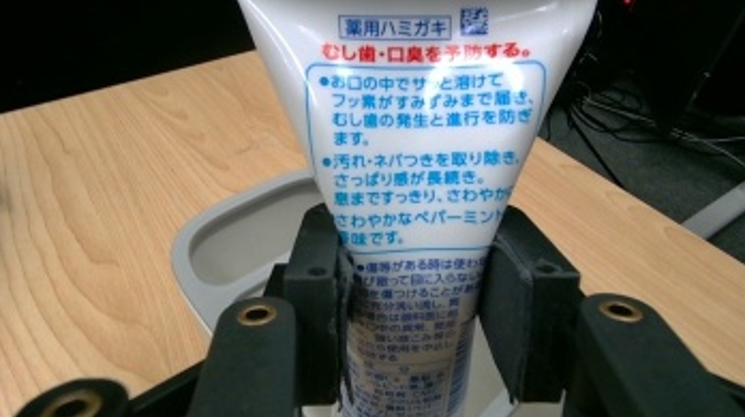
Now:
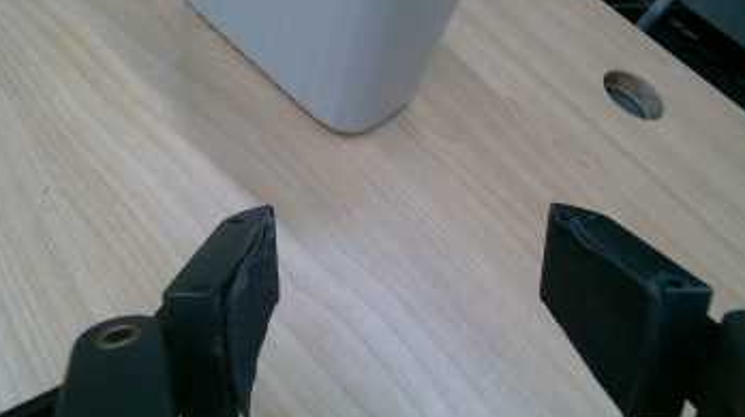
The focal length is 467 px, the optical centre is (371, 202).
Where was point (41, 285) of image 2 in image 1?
out of view
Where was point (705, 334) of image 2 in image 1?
on the gripper
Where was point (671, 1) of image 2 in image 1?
out of view
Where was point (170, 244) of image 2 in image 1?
out of view
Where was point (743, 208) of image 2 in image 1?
out of view
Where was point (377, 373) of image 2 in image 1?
out of view
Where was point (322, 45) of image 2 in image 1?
out of view
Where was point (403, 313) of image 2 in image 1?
out of view
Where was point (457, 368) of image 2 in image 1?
out of view
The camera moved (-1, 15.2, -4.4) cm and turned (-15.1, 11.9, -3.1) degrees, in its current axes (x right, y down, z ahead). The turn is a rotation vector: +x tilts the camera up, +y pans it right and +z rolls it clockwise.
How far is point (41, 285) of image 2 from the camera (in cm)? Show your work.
Same point in image 1: out of view, so can't triangulate
Depth ≈ 17.3 cm
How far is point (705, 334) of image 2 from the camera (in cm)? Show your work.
Same point in image 1: it moves with the camera, so can't triangulate
Depth ≈ 6.6 cm
